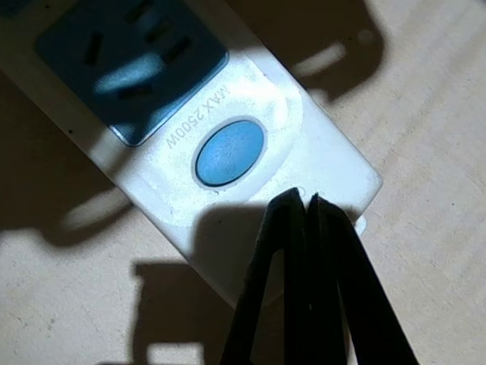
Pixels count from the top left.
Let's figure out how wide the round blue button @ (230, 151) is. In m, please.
0.014 metres
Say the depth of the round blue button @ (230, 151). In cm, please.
14.0 centimetres
